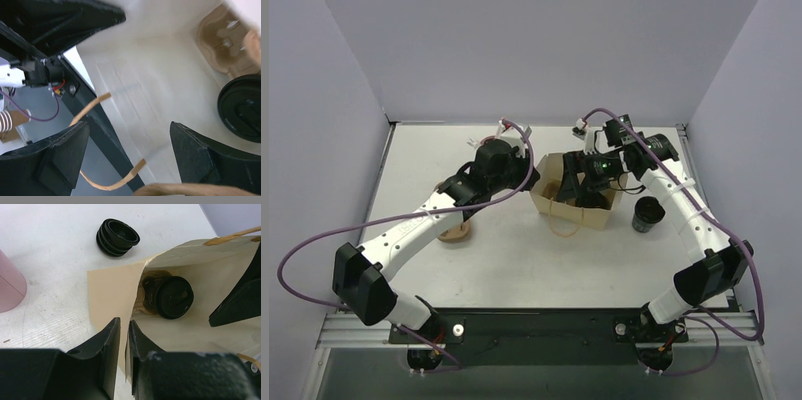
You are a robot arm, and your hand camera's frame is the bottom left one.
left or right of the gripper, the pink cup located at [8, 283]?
Left

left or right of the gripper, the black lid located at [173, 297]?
Right

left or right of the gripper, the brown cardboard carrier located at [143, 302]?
Right

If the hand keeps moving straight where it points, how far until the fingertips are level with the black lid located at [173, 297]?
118 millimetres

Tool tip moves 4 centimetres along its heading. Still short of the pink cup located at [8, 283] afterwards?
Yep

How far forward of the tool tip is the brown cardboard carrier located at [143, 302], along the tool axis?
140 millimetres

